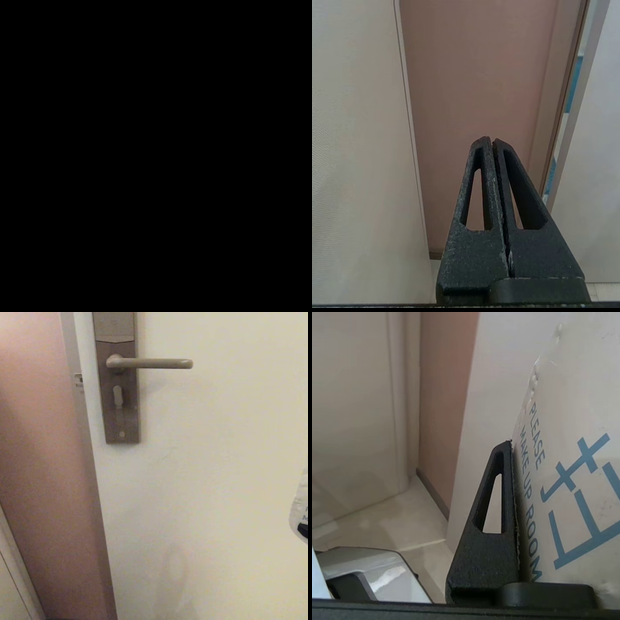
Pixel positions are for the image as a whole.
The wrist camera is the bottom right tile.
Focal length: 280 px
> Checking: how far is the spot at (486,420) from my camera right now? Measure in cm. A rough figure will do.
53 cm
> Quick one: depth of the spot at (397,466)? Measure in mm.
1052 mm
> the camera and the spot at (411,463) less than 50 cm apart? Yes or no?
no
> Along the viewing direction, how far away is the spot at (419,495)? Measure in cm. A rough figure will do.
114 cm
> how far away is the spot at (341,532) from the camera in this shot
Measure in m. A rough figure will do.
1.02 m
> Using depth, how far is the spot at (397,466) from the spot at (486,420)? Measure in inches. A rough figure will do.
24 in
